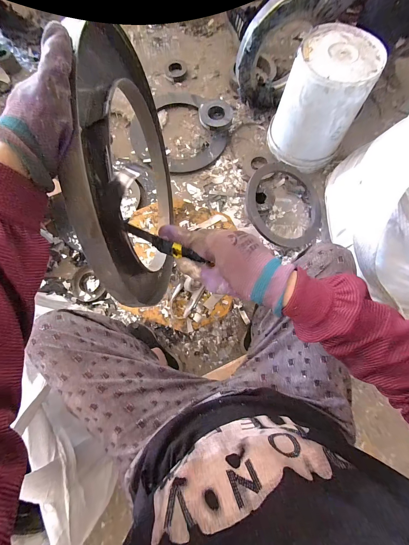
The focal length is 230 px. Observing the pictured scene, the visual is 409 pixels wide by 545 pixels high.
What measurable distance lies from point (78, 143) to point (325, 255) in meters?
0.461

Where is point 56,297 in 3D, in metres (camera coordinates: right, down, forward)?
(-0.580, 0.096, 0.906)

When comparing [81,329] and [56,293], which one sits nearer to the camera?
[81,329]

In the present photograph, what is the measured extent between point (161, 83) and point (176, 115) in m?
0.209

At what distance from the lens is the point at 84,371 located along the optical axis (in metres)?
0.434

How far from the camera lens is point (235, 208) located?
101.0 cm

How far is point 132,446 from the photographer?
0.412 meters

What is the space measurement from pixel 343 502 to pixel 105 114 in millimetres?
449

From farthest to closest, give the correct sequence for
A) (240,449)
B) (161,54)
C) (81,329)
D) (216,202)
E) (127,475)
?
1. (161,54)
2. (216,202)
3. (81,329)
4. (127,475)
5. (240,449)

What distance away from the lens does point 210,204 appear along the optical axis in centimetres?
100.8

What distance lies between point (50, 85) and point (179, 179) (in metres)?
0.886

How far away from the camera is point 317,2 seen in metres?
0.807

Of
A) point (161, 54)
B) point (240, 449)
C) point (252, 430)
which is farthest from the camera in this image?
point (161, 54)

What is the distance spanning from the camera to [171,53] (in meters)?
1.248

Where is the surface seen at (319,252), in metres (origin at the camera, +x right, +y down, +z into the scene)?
(0.243, -0.042, 0.489)

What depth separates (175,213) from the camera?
696mm

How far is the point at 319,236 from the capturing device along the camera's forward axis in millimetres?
965

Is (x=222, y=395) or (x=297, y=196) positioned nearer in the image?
(x=222, y=395)

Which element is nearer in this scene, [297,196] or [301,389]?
[301,389]

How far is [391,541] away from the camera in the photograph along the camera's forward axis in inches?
5.73

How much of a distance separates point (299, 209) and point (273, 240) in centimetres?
24.0

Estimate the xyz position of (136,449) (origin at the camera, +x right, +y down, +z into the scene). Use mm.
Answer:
(-120, 313, 409)

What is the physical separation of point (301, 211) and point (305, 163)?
0.196m
